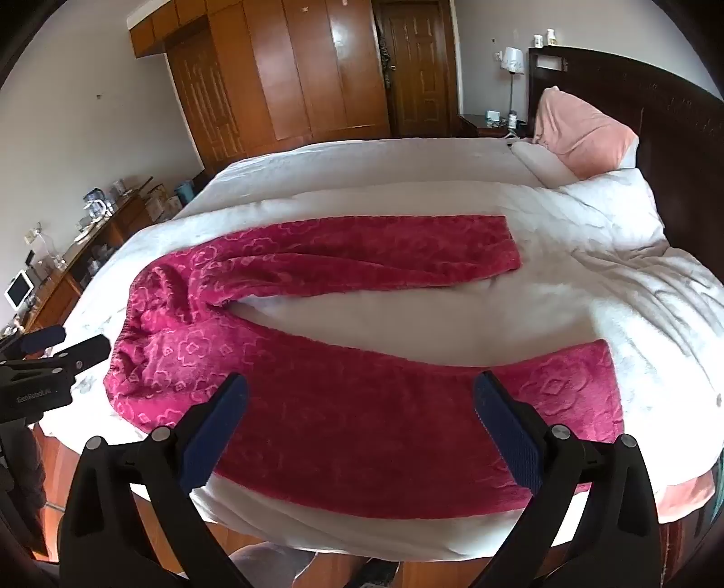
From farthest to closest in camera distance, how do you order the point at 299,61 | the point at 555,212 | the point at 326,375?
the point at 299,61, the point at 555,212, the point at 326,375

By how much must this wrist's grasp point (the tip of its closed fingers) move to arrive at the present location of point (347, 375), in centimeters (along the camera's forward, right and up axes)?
(23.9, -1.6, -6.9)

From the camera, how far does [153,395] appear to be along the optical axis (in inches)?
14.69

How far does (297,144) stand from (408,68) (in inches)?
63.47

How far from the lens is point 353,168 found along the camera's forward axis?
1.161m

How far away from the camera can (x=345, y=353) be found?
15.27 inches

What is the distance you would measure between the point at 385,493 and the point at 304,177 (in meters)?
1.212

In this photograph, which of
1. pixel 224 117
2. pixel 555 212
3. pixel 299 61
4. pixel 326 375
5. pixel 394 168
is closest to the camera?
pixel 326 375

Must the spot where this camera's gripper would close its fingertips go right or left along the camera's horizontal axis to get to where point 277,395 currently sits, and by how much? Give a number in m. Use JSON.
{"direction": "left", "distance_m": 0.115}

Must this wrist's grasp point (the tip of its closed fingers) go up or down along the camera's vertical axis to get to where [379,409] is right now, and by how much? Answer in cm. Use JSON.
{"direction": "down", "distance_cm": 10.5}

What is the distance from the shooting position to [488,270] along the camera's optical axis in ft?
1.364

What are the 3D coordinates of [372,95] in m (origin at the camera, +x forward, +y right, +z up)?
(2.105, 0.128, 1.898)

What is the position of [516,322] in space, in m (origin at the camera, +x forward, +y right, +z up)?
(0.348, 0.224, -0.035)

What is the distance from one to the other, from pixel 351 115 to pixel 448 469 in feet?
9.234

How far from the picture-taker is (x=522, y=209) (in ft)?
1.752

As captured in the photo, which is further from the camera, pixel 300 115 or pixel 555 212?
pixel 300 115

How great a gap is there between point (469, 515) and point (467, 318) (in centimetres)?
27.9

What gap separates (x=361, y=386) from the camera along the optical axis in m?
0.356

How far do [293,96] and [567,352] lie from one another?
2882 millimetres

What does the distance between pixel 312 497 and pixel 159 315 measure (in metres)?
0.483

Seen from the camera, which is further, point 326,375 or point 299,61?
point 299,61

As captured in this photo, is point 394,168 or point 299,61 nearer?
point 394,168

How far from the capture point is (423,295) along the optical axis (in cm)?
43.5

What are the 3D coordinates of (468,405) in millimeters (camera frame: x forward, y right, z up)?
(314, 138, -135)

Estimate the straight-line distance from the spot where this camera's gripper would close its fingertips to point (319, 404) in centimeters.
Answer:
25.1

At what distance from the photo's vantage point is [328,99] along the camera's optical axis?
2.157m

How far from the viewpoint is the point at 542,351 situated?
29.8cm
